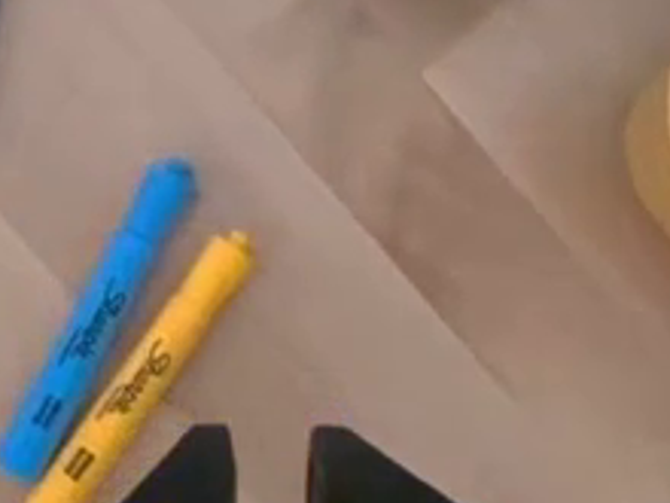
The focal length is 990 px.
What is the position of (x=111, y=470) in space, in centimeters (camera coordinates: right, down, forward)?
(-8.0, 7.8, 33.9)

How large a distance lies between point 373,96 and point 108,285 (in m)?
0.111

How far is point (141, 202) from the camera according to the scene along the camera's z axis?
1.072 ft

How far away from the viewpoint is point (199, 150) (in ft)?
1.123

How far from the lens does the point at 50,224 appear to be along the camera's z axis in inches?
13.33

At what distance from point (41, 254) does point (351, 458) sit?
0.265m

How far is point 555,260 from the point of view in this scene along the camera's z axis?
350mm

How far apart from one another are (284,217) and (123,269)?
0.059 m

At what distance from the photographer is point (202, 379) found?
0.341 meters

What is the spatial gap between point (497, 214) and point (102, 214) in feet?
0.445

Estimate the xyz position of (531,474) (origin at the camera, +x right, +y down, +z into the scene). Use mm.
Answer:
(66, 77, 348)

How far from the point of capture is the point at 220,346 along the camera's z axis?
1.122ft

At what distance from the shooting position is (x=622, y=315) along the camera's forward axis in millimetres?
352

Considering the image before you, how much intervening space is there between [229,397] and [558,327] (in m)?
0.115

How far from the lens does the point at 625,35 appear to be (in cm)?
35.3

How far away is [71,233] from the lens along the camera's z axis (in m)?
0.339

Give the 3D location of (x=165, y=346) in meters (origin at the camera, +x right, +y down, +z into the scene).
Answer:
(-0.057, 0.032, 0.325)

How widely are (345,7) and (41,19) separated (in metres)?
0.105
